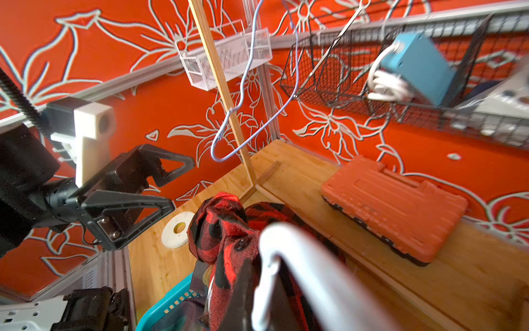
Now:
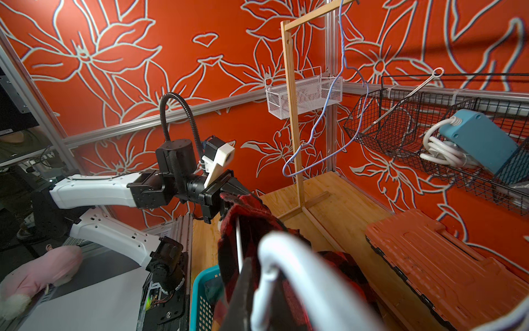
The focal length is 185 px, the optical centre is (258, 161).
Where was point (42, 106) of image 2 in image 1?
out of view
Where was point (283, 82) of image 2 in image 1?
[201, 44]
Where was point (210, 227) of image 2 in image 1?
[153, 244]
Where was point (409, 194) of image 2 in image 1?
[351, 143]
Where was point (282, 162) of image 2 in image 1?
[224, 143]
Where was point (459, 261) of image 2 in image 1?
[404, 193]
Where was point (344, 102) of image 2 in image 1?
[275, 60]
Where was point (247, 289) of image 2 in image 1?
on the gripper
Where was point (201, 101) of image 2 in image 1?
[86, 84]
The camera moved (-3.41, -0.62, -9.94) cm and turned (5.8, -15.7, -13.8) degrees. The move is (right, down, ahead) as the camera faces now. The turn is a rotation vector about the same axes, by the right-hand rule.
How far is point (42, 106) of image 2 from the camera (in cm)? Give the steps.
In image 1: out of view, so can't triangulate
Depth by eye ~ 58.2 cm
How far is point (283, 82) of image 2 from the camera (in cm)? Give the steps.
In image 1: (201, 44)
Lens distortion: small, but non-square pixels can throw off triangulation
Depth by eye ~ 76.5 cm
